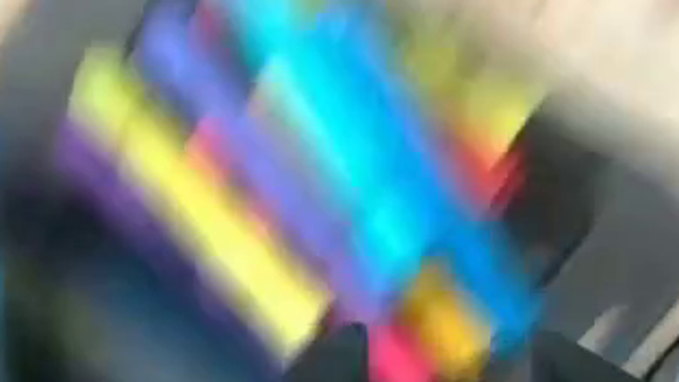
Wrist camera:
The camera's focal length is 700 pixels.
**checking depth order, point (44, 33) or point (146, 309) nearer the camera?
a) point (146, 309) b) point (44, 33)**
a

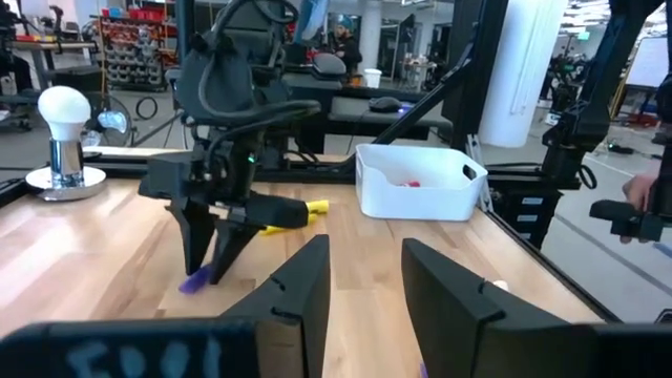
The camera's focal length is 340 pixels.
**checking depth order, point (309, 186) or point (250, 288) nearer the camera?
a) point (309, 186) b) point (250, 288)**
b

